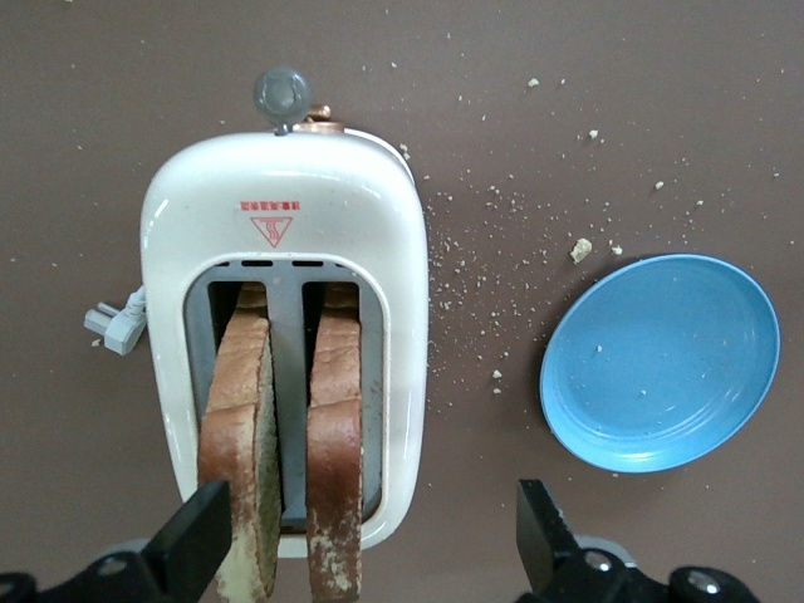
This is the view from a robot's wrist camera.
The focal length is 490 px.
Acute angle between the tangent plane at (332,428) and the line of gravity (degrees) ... 36
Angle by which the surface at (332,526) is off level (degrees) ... 8
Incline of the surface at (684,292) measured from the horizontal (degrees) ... 11
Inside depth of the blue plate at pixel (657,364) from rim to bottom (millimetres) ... 21
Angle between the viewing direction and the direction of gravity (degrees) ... 19
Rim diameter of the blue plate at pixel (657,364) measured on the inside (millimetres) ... 189
